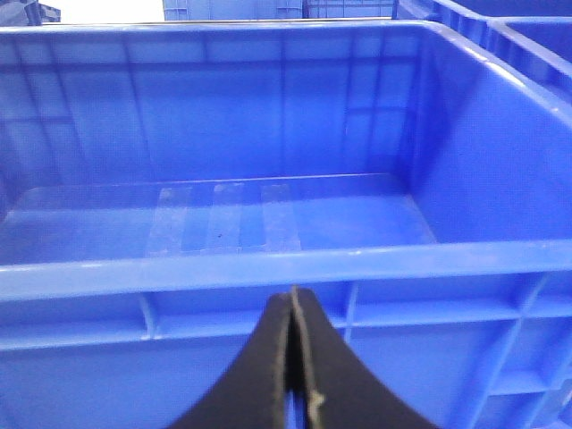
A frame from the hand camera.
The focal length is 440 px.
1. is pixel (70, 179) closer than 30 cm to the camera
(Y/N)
N
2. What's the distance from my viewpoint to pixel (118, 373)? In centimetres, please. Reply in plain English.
Roughly 17 cm.
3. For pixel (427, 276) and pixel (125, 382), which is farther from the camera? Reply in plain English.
It would be pixel (125, 382).
